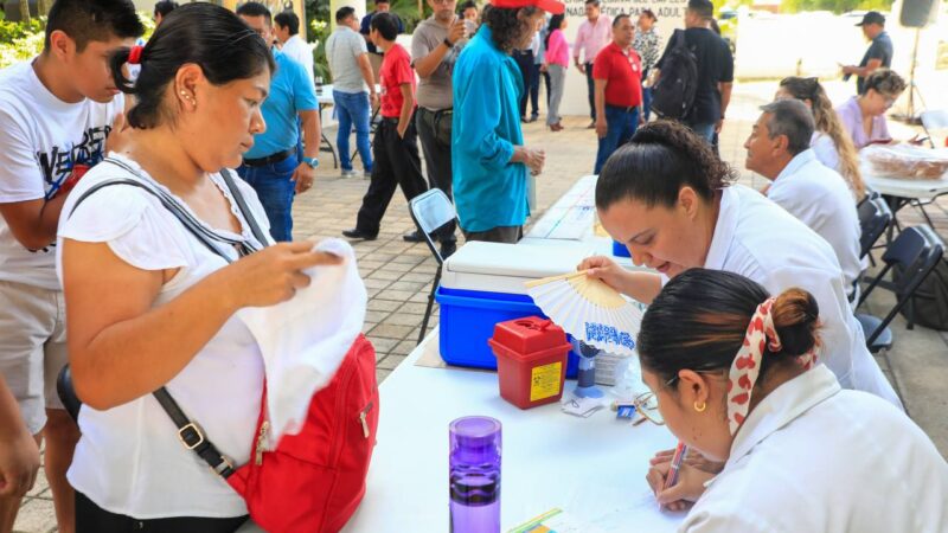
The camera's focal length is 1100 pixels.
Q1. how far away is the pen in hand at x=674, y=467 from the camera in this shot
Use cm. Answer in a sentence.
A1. The distance from the camera to the pen in hand at x=674, y=467 is 179.0 centimeters.

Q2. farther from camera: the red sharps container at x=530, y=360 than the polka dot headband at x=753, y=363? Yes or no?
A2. yes

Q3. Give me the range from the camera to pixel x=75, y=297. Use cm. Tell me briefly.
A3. The camera is separated from pixel x=75, y=297 by 147.5 centimeters.

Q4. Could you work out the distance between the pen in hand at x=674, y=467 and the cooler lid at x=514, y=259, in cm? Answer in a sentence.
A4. The segment joining the pen in hand at x=674, y=467 and the cooler lid at x=514, y=259 has a length of 64.0 centimeters.

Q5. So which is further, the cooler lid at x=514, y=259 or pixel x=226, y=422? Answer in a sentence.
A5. Of the two, the cooler lid at x=514, y=259 and pixel x=226, y=422, the farther is the cooler lid at x=514, y=259.

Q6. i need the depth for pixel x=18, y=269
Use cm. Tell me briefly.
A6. Looking through the camera, pixel x=18, y=269 is about 212.9 centimeters away.

